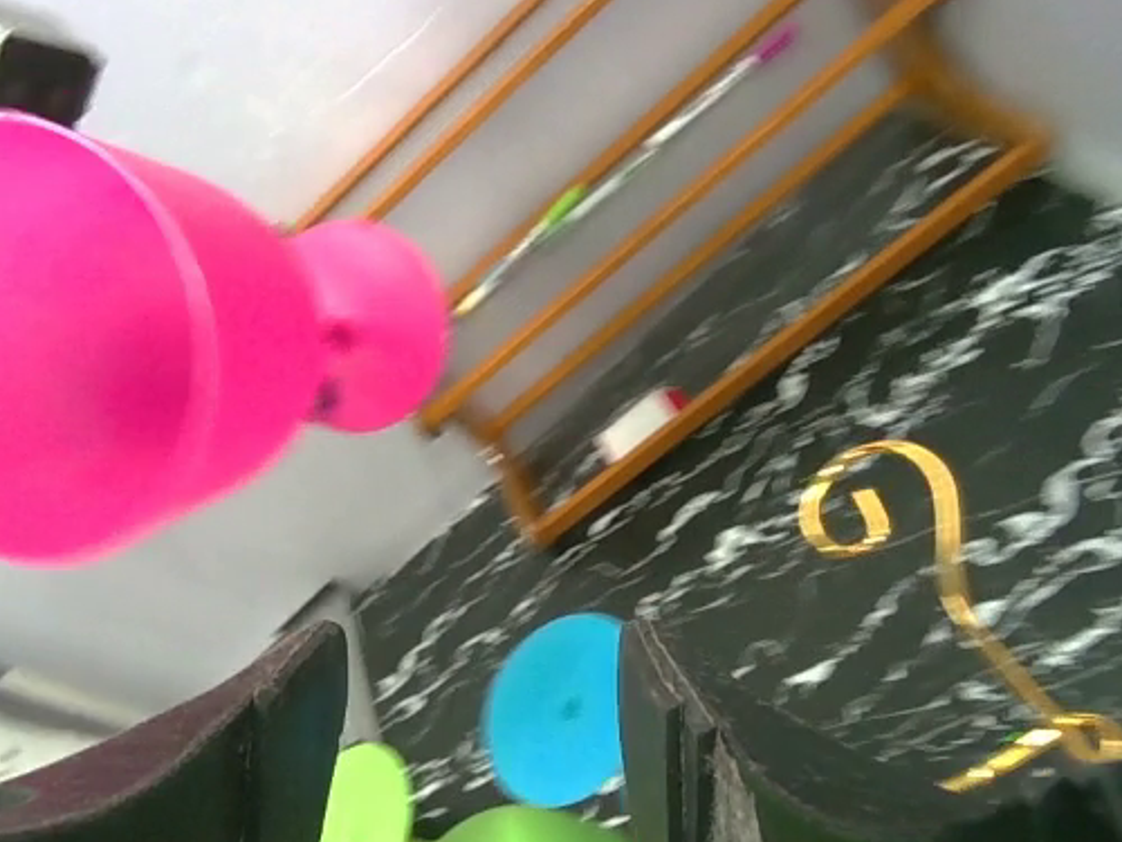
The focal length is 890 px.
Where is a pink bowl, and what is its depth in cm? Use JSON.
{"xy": [48, 333], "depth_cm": 19.3}
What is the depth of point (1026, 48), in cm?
59.8
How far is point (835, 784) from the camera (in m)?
0.076
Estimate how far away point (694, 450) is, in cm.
73.1
